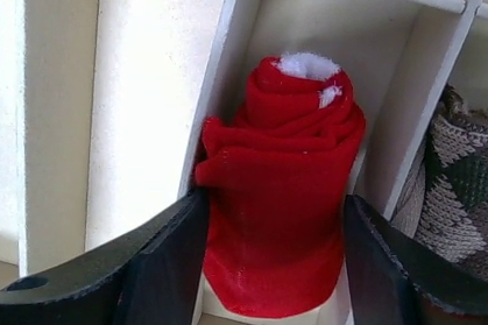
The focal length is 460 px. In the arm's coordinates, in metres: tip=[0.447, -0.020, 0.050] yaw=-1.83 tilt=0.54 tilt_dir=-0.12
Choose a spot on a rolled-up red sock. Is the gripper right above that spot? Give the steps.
Rolled-up red sock: pixel (275, 169)
Where the gripper would land: (274, 202)
Error right in the picture: about 0.002 m
Error up in the picture: about 0.017 m
Picture right, in the arm's axes = (cos(yaw), sin(yaw)) = (cos(-1.83), sin(-1.83)) = (-0.256, -0.967)
Picture up, in the arm's axes = (-sin(yaw), cos(yaw)) = (0.967, -0.256)
Move = error right * picture right + error up * picture up = 0.002 * (-0.256, -0.967) + 0.017 * (0.967, -0.256) = (0.016, -0.006) m
Target = tip + move = (0.447, -0.020) + (0.016, -0.006) = (0.463, -0.026) m
Distance to move = sqrt(0.016^2 + (-0.006)^2) = 0.017 m
Lined up (within 0.02 m)? 0.017 < 0.02, so yes
